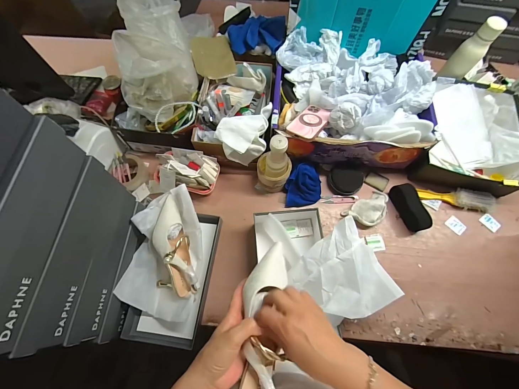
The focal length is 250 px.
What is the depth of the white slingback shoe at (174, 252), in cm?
60.8
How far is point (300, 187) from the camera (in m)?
0.66
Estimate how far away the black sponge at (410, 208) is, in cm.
65.7
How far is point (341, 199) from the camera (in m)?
0.69
